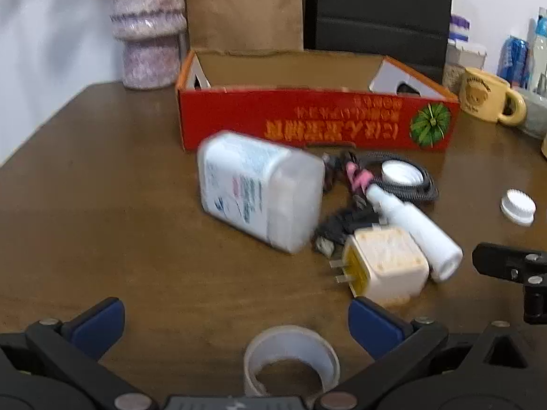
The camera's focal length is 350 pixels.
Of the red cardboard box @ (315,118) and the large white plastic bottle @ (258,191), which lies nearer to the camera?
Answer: large white plastic bottle
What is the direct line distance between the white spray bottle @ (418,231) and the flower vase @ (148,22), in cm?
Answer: 50
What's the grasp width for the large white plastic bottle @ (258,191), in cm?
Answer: 9
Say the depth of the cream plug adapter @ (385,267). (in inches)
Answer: 7
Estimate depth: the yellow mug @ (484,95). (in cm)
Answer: 48
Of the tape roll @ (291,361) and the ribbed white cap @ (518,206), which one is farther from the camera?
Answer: ribbed white cap
